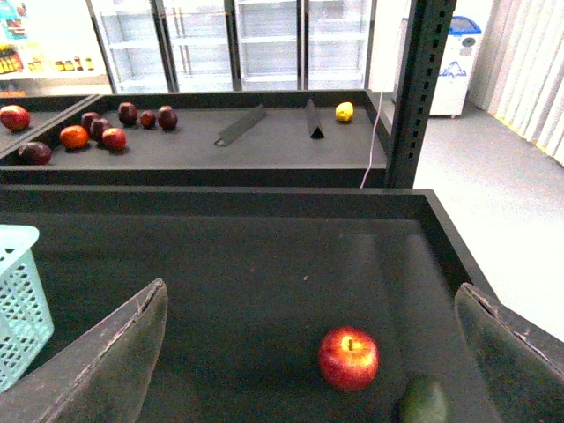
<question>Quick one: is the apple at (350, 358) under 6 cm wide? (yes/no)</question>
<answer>No.</answer>
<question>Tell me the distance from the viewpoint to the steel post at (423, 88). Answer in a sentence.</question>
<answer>The steel post at (423, 88) sits about 68.9 cm away.</answer>
